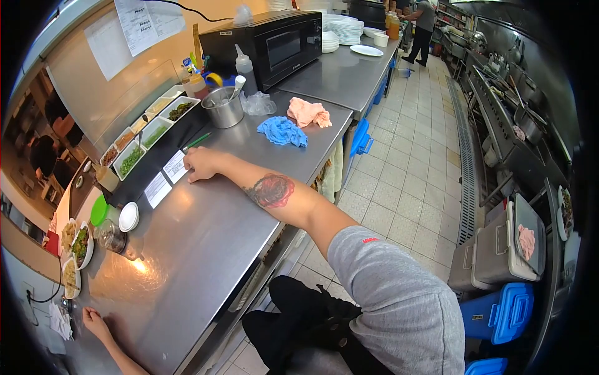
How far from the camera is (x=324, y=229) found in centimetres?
29.0

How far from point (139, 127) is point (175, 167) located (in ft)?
0.90

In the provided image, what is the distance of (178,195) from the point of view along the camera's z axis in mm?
426

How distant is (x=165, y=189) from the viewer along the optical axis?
43.0 cm

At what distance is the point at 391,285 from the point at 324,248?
0.434ft

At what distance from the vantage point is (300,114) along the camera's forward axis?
490 mm

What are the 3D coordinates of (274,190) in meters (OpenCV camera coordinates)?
(-0.031, 0.004, 0.338)

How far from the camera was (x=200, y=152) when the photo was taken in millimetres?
390

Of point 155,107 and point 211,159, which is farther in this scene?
point 155,107

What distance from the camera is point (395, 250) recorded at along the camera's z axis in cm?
21.3

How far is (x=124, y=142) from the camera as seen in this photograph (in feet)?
1.60

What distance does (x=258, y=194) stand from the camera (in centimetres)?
34.7

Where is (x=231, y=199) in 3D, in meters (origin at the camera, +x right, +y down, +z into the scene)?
(-0.131, 0.025, 0.401)

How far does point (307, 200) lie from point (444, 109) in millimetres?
2671

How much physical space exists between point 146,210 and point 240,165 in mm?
312

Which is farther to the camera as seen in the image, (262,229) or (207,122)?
(207,122)

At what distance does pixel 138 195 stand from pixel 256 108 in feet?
1.44

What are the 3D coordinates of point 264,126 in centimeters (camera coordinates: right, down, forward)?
(-7.3, -16.2, 49.1)

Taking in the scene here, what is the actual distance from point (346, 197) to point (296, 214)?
1048 mm

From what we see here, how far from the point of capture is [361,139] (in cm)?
86.7
